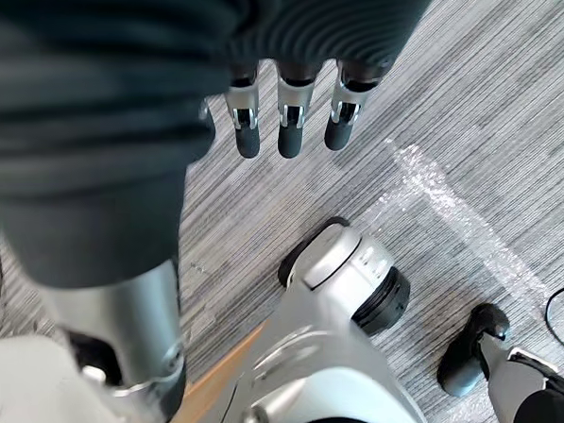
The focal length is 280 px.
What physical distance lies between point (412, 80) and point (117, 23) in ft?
2.144

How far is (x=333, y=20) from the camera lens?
0.222 feet

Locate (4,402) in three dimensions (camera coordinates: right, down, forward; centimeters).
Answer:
(-51.1, 35.2, 48.1)

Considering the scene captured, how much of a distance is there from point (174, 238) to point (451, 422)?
756 mm

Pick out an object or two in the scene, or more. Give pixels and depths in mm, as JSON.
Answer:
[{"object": "floor", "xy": [470, 128], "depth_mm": 570}]

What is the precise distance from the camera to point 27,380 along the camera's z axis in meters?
0.544

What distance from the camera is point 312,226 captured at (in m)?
0.601

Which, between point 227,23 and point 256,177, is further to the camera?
point 256,177

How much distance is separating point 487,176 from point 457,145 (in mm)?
80

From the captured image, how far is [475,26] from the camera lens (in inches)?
22.54

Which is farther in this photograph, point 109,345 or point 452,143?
point 452,143

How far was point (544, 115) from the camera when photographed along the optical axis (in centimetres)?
55.4

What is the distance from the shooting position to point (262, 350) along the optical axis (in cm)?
20.8

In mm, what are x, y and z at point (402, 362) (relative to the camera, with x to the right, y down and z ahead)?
(248, 310, 579)

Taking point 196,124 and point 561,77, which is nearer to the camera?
point 196,124

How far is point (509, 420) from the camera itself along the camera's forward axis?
322 mm

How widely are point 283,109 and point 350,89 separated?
0.045 meters

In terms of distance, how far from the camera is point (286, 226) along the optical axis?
23.90 inches
